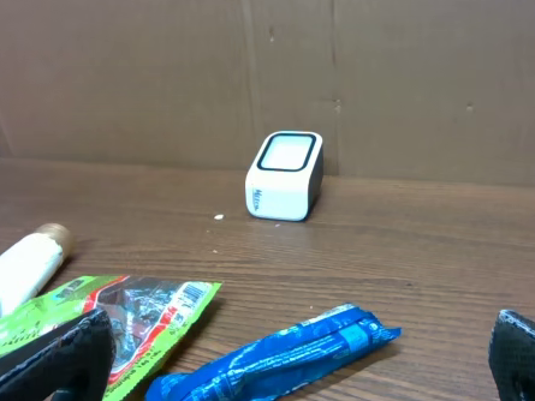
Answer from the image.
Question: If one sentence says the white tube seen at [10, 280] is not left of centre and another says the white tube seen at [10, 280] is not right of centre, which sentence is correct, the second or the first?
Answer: the second

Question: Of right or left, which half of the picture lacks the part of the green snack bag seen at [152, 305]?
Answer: right

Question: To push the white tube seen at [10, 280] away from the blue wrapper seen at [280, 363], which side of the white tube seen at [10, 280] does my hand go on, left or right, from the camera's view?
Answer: right

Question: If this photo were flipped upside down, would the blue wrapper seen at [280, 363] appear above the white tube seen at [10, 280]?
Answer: yes

